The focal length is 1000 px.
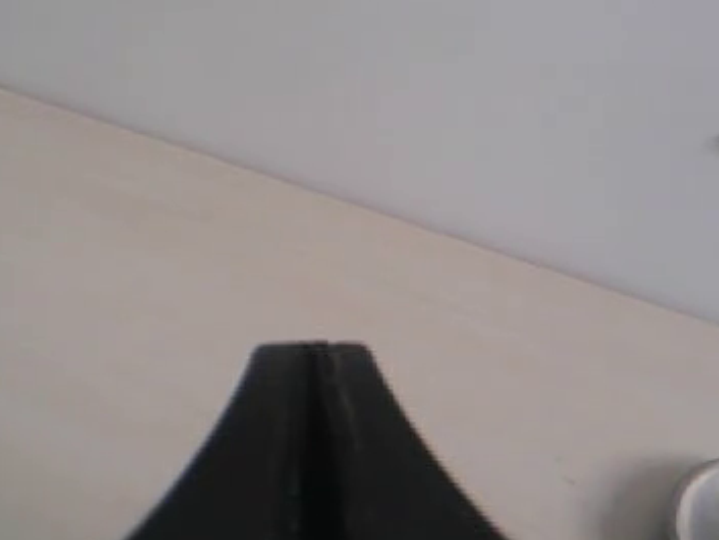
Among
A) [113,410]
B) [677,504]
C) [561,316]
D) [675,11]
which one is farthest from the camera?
[561,316]

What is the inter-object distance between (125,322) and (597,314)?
321 millimetres

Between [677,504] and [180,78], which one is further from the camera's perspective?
[180,78]

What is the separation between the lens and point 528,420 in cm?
54.7

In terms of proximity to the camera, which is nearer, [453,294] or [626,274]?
[453,294]

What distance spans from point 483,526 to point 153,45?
646mm

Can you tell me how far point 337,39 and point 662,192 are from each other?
23.6 cm

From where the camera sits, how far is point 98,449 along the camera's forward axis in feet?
1.429

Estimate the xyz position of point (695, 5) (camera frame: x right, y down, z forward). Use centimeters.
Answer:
(20.1, -15.9, 60.0)

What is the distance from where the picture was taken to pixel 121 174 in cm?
66.1

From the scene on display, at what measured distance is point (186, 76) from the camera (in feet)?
2.273

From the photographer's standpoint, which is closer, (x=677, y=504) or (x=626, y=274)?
(x=677, y=504)

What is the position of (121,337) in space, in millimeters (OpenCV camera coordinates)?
(-120, 34, 508)

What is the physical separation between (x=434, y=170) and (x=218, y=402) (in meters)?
0.274

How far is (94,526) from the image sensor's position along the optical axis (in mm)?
400

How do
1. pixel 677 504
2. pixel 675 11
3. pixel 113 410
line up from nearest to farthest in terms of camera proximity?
pixel 113 410, pixel 677 504, pixel 675 11

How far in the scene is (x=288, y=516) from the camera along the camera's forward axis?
83 mm

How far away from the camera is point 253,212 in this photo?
669 millimetres

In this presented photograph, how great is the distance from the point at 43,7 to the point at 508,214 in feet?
1.175

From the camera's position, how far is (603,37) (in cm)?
62.1

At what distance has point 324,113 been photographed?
68.7cm

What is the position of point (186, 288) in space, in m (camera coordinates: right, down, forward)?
(-0.097, 0.010, 0.564)

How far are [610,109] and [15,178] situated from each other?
380mm
